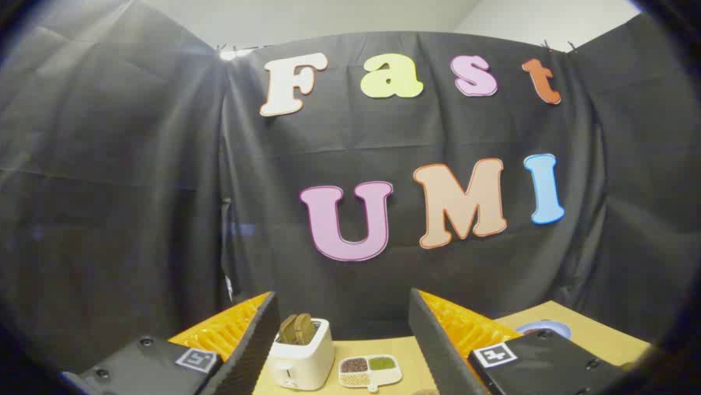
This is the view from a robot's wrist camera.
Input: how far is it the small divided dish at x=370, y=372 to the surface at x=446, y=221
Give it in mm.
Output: ~608 mm
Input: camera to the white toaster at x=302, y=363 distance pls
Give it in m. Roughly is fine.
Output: ~0.41 m
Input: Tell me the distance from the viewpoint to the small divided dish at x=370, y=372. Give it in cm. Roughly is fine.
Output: ~49 cm
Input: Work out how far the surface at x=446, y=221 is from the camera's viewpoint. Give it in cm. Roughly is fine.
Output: ~84 cm
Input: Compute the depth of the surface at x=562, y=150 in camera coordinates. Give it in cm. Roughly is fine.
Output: ~86 cm
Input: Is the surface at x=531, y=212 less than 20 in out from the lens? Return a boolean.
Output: false
